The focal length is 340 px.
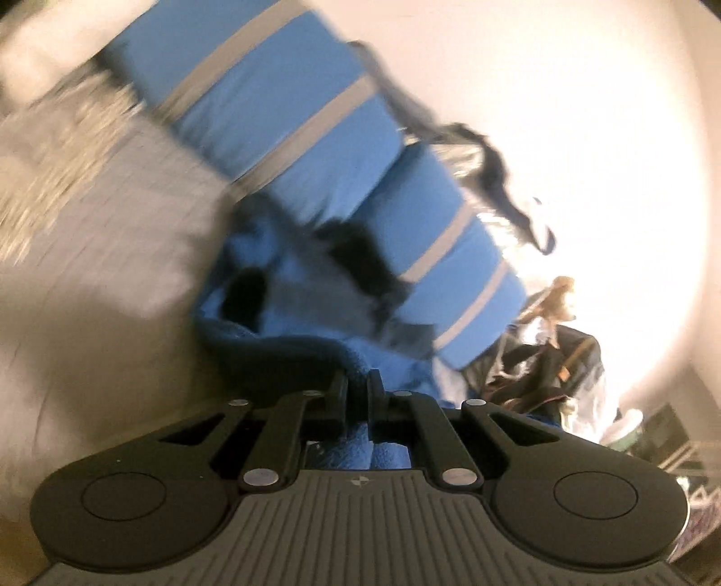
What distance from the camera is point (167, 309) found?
30.0 cm

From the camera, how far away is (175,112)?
1.325 ft

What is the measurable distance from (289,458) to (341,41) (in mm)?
644

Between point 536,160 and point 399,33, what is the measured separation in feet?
1.925

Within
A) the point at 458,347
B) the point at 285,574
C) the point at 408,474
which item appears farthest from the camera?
the point at 458,347

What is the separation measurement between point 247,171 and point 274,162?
4.8cm

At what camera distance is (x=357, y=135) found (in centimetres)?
56.0

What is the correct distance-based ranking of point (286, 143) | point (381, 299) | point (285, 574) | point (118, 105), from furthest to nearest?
point (381, 299)
point (286, 143)
point (118, 105)
point (285, 574)

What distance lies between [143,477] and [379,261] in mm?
553

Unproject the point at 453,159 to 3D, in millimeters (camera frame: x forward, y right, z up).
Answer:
(743, 231, 340)

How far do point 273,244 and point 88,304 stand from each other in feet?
0.873

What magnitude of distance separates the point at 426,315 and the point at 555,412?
0.521 meters

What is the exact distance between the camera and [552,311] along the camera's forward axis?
1.128m

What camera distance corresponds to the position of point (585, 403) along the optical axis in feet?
3.403

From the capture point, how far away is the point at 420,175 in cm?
65.3

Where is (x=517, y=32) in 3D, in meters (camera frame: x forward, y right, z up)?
(0.701, 0.493, 0.828)

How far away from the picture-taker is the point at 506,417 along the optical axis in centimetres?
7.9

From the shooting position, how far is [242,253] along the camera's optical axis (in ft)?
1.259

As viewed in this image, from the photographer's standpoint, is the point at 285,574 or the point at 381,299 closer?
the point at 285,574

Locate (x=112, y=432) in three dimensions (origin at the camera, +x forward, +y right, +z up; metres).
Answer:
(0.176, -0.174, -0.094)

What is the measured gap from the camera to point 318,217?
23.32 inches

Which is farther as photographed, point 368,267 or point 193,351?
point 368,267
